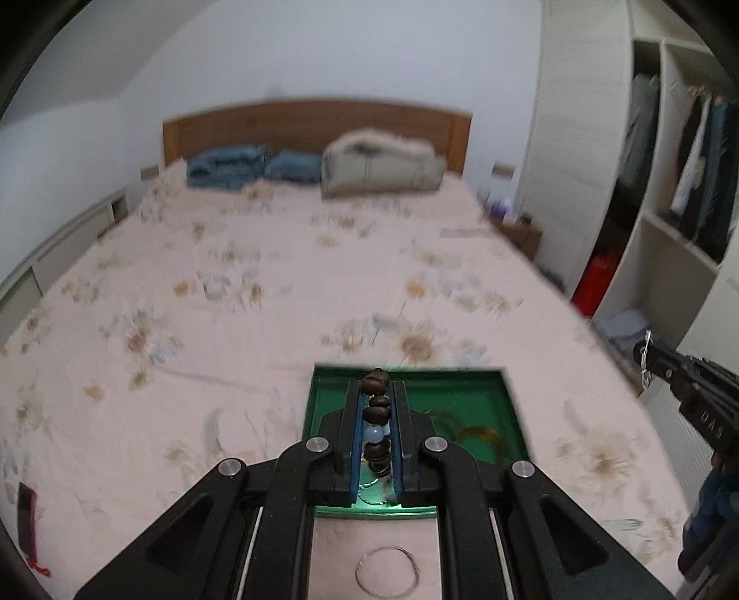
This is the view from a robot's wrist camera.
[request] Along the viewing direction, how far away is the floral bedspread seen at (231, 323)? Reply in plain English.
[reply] The camera is separated from the floral bedspread seen at (231, 323) by 19.5 inches.
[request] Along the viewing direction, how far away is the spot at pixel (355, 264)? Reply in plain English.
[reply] The camera is separated from the spot at pixel (355, 264) by 27.7 inches.
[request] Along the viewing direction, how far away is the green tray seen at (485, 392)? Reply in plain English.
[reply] The camera is separated from the green tray seen at (485, 392) by 16.6 inches.
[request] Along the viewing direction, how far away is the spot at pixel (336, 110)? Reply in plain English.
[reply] The camera is separated from the spot at pixel (336, 110) by 48.3 inches.
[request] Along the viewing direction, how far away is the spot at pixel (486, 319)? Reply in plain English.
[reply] The camera is separated from the spot at pixel (486, 319) by 22.6 inches.
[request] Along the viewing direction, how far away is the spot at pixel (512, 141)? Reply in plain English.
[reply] The camera is separated from the spot at pixel (512, 141) by 55.9 inches.
